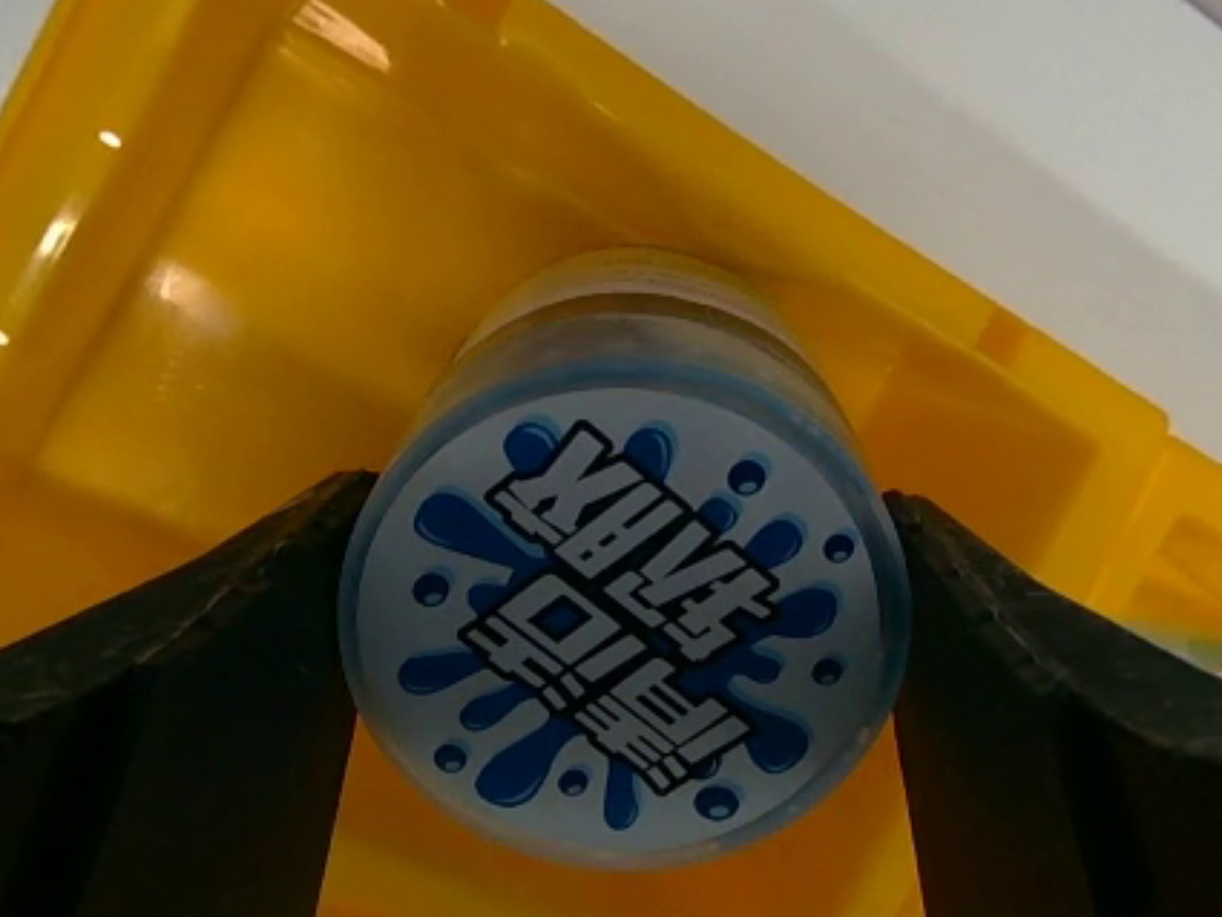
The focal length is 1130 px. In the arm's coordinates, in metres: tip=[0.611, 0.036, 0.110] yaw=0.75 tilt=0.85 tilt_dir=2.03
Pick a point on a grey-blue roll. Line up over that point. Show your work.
Grey-blue roll: pixel (611, 599)
Spot straight below the gripper: (629, 510)
Error right in the image ≈ -0.011 m
Error up in the image ≈ -0.002 m
Image right, in the arm's axes = (cos(yaw), sin(yaw)) = (cos(0.75), sin(0.75)) = (0.732, 0.682)
Image up, in the arm's axes = (-sin(yaw), cos(yaw)) = (-0.682, 0.732)
Move = error right · image right + error up · image up = -0.011 · (0.732, 0.682) + (-0.002) · (-0.682, 0.732) = (-0.007, -0.009) m
Goal = tip + move = (0.611, 0.036) + (-0.007, -0.009) = (0.604, 0.027) m
Distance to move = √((-0.007)² + (-0.009)²) = 0.011 m
Lined up already (within 0.02 m)? 0.011 < 0.02, so yes
